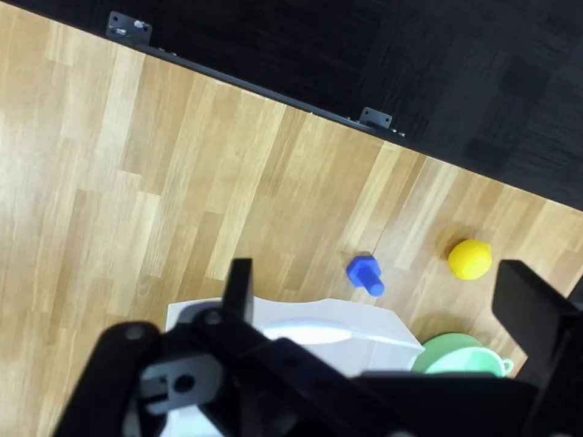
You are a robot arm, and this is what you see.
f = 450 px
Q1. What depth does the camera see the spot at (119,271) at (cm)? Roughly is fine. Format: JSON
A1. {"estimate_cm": 57}

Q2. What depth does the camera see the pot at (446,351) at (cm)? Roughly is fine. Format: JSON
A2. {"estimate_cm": 67}

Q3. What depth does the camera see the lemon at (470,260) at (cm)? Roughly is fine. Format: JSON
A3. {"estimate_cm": 62}

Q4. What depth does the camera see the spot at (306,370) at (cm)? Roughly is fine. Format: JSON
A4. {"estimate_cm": 9}

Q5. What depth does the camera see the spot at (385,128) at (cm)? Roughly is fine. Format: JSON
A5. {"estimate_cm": 137}

